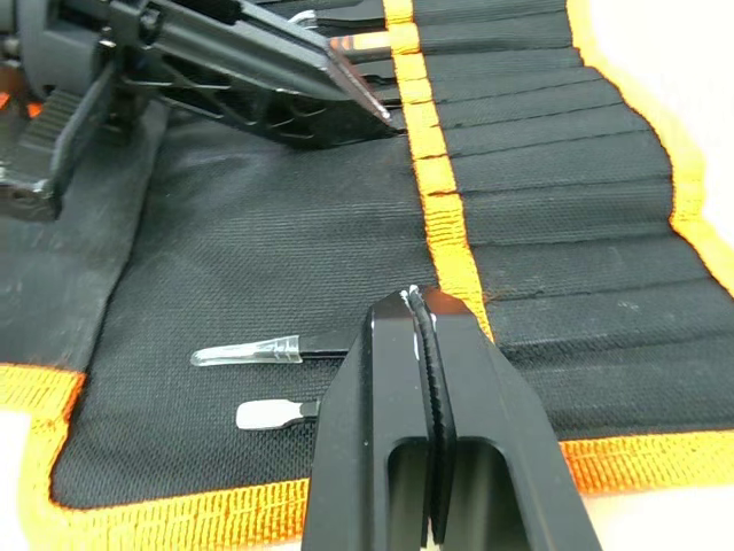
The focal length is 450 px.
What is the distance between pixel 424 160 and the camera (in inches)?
5.35

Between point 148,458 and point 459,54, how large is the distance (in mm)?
165

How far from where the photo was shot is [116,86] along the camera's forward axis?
127 mm

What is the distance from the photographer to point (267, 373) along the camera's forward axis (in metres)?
0.105

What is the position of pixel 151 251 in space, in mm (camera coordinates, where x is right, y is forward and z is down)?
(-61, 128, -6)

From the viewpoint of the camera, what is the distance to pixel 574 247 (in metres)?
0.119

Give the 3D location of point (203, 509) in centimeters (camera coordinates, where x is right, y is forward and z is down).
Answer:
(-3.3, 9.0, 4.8)

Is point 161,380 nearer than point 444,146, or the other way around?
point 161,380

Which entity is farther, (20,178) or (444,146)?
(444,146)

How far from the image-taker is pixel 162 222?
0.135 m

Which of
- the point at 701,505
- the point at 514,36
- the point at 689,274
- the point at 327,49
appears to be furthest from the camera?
the point at 514,36

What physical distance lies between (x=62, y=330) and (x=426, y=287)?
9.2 centimetres

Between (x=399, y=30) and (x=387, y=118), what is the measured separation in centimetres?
5.8

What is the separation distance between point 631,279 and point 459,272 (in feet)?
0.139

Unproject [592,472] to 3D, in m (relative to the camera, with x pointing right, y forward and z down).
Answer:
(0.045, 0.088, 0.040)

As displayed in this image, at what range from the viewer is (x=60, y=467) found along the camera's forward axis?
96 millimetres

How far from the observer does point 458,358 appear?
70 mm

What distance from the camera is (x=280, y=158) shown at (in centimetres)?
14.4

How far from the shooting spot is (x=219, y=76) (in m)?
0.124

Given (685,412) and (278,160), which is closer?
(685,412)

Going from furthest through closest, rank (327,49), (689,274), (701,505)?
1. (327,49)
2. (689,274)
3. (701,505)

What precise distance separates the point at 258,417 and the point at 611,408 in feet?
0.246

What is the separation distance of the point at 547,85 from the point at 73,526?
0.592 ft
